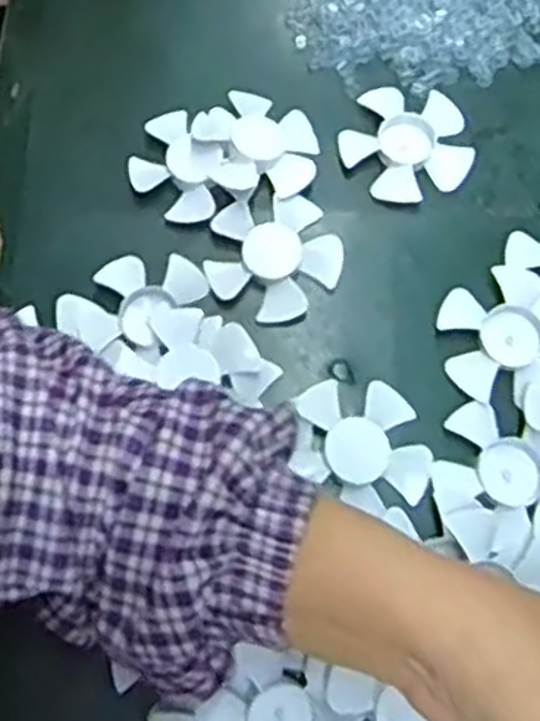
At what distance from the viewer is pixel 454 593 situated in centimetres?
31.0

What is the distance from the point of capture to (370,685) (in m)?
0.403

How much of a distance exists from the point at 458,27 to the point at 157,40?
0.590ft

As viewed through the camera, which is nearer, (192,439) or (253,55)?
(192,439)

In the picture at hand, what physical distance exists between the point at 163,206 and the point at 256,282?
0.067 meters

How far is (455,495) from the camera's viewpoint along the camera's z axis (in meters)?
0.435

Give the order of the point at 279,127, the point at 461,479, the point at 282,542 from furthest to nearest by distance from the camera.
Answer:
the point at 279,127 > the point at 461,479 > the point at 282,542

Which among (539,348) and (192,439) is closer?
(192,439)

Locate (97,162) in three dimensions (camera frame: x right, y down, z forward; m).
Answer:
(-0.098, -0.112, 0.491)

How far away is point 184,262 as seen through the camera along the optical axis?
0.468 m

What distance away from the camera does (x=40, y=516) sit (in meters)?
0.344

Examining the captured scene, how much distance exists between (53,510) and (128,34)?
31.4 centimetres

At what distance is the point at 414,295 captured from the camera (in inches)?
18.71

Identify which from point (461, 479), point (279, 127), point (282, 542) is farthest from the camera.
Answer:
point (279, 127)

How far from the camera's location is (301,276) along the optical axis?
474mm

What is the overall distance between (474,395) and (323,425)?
0.256 feet

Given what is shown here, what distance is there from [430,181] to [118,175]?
0.174 metres

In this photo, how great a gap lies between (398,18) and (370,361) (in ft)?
0.685

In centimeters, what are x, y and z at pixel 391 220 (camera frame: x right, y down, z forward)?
(6.6, -7.7, 48.6)

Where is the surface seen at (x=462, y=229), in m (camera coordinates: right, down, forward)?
(0.104, -0.071, 0.484)

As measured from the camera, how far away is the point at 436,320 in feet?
1.526

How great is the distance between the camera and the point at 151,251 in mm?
470

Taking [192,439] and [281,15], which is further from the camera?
[281,15]
